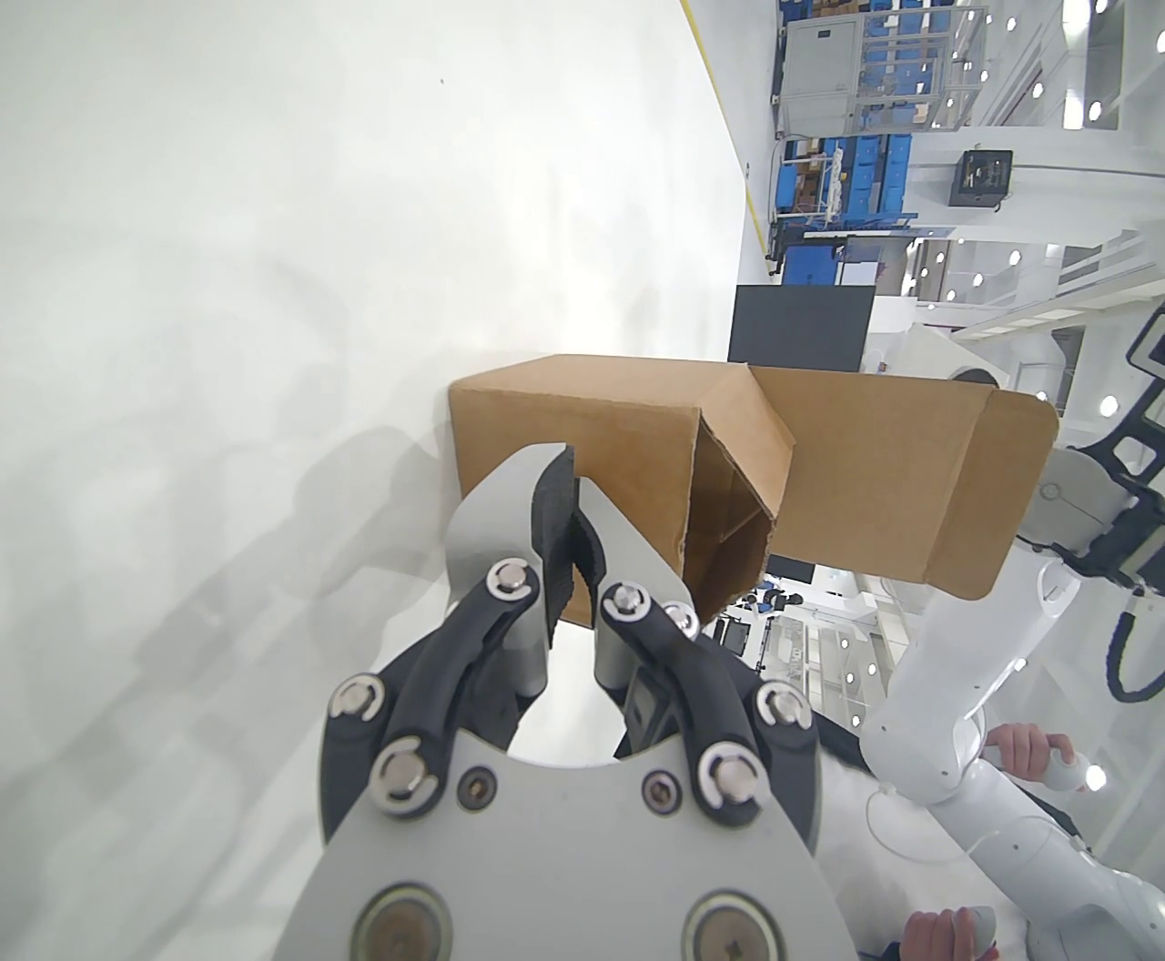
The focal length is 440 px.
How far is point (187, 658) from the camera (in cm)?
8.8
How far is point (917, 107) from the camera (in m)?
4.545
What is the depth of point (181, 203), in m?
0.075
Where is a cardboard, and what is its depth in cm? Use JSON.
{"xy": [758, 485], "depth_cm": 12.6}
